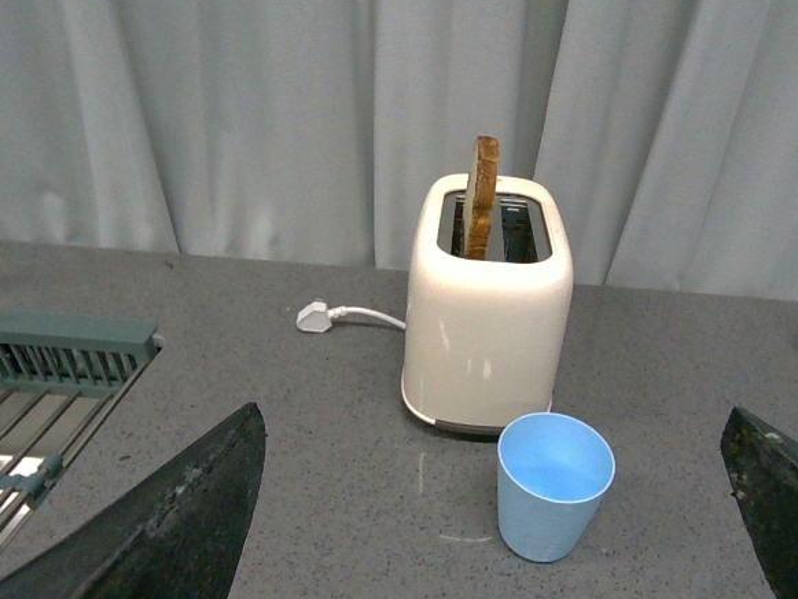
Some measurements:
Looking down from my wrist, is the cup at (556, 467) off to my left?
No
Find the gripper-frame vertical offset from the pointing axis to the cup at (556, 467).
22.9 centimetres down
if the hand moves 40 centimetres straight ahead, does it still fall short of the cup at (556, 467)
No
